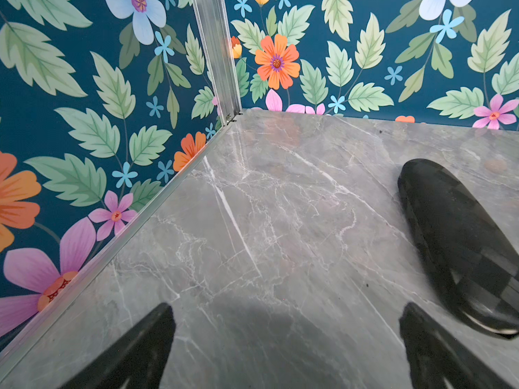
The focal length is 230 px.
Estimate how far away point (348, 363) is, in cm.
15.3
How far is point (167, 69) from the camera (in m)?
0.340
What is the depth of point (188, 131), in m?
0.391
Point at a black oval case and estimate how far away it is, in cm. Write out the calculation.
Pixel: (469, 247)
Edge pixels: (430, 273), (498, 226)
Span in the image = √((498 - 430)² + (273 - 226)²) = 83 px
Physical span ≈ 6.3 cm
Distance from the camera = focal length · physical span / span in the image = 230 · 6.3 / 83 = 17.5 cm
